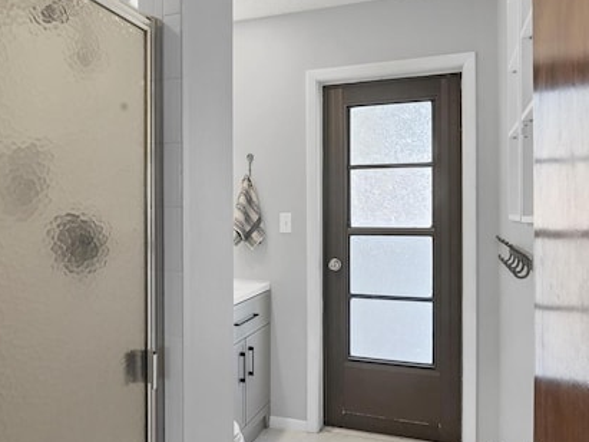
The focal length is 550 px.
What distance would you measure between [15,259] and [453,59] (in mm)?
2744

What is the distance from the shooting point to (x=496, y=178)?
3087 millimetres

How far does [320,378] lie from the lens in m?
3.44

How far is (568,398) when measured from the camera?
0.67 meters

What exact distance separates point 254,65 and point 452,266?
171 cm

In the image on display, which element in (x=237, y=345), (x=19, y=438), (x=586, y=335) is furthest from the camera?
(x=237, y=345)

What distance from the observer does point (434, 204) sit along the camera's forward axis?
10.8 feet

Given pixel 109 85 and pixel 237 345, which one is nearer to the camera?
pixel 109 85

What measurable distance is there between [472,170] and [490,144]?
17 centimetres

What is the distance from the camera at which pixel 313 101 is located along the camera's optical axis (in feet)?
11.0

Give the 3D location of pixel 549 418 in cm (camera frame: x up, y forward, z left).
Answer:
(-26, 77, -33)

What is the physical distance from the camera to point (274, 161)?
3.45 meters

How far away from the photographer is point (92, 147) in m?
1.17

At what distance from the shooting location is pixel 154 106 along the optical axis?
1361 millimetres

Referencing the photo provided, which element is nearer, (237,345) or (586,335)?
(586,335)

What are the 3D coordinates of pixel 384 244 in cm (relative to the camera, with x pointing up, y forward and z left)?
(-14, 337, -53)

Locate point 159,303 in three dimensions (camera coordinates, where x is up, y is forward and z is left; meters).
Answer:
(-0.21, 1.38, 0.34)

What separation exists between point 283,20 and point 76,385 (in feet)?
9.22

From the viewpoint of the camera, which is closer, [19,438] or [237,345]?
[19,438]

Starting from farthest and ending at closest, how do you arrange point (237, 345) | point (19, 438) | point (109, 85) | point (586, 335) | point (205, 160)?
point (237, 345), point (205, 160), point (109, 85), point (19, 438), point (586, 335)

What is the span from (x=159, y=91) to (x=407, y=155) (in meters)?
2.19

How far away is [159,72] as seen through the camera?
54.5 inches

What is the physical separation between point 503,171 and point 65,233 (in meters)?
2.25
